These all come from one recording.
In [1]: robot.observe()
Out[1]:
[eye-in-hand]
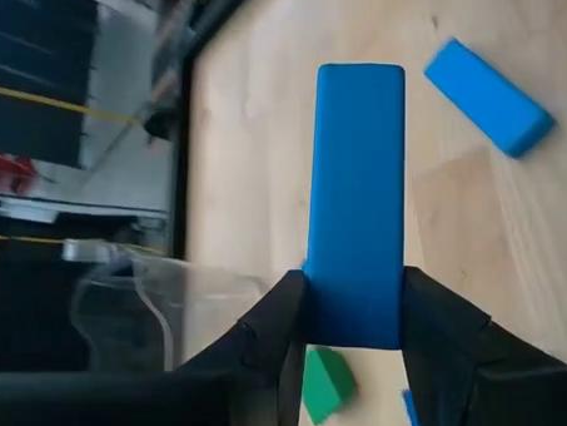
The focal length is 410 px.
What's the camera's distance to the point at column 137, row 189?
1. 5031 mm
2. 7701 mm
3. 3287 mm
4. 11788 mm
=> 3
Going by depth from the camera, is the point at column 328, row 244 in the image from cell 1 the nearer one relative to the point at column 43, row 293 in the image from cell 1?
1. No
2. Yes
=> 2
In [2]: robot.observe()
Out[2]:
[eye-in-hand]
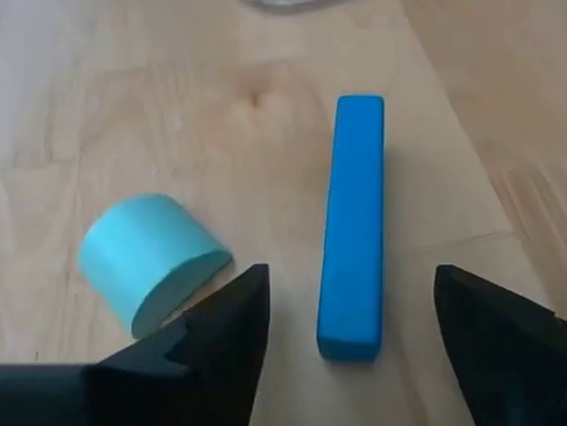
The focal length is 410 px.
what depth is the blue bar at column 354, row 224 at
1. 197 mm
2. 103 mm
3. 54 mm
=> 2
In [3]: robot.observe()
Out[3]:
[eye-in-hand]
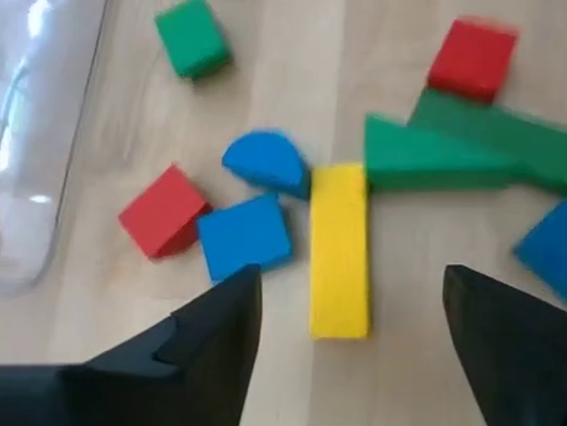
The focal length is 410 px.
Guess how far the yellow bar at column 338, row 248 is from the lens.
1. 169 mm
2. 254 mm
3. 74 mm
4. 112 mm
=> 1
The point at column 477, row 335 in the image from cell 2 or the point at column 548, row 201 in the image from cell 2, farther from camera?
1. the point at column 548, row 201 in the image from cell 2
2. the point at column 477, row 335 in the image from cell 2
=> 1
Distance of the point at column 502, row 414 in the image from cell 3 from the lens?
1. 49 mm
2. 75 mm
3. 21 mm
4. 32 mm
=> 2
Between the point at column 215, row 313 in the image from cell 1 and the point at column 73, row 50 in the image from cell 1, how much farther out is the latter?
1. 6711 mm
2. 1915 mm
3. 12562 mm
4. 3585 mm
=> 4
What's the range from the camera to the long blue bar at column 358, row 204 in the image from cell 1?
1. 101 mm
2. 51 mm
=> 1
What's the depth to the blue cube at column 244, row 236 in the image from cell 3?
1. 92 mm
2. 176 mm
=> 2
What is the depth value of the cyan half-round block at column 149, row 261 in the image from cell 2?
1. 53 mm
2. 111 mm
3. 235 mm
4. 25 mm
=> 2
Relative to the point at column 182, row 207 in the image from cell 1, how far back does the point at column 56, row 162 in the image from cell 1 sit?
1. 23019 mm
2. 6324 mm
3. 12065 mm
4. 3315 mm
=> 4
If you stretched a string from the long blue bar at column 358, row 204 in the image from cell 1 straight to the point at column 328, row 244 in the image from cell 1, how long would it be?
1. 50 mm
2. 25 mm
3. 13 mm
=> 3
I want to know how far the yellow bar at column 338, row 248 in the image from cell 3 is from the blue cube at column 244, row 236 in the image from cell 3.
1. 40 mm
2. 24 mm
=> 1
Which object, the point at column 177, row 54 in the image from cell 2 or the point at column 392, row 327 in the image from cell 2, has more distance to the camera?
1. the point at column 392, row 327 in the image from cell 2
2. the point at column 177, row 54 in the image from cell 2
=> 2
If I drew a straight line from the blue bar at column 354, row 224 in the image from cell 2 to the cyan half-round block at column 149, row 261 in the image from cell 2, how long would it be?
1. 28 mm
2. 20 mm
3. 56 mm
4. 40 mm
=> 3
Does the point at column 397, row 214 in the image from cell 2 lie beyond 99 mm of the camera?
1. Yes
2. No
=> 1
